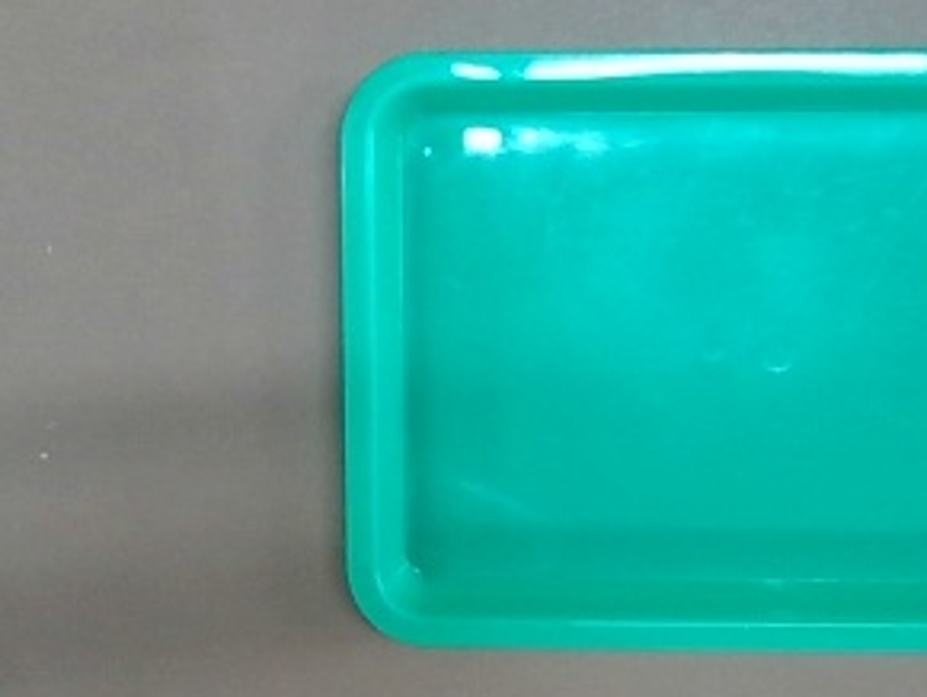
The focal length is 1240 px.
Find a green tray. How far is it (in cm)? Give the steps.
Pixel: (730, 337)
Opposite edges: (735, 52), (735, 647)
Size in the image = 647 − 52 = 595 px
Physical size ≈ 26.2 cm
Distance = focal length × physical size ÷ size in the image = 1240 × 26.2 ÷ 595 = 54.6 cm
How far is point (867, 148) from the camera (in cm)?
54.6
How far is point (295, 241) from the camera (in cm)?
56.5
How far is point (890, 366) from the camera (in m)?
0.562
